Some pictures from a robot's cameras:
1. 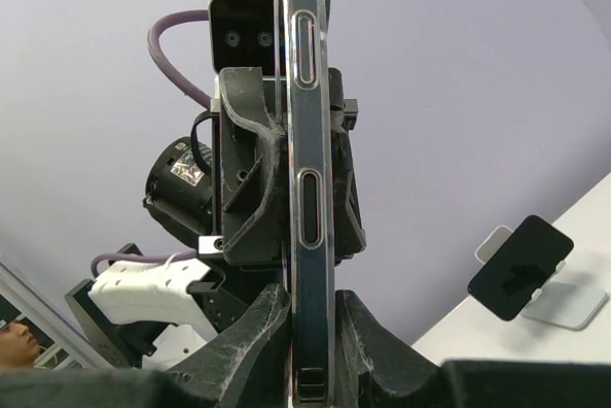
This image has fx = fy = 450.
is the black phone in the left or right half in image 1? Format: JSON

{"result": "right"}

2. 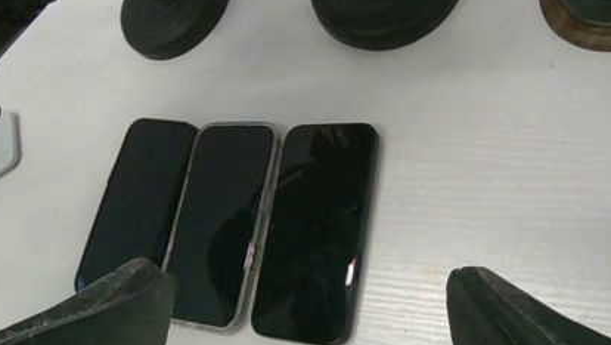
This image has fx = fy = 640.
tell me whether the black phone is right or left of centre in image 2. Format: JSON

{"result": "left"}

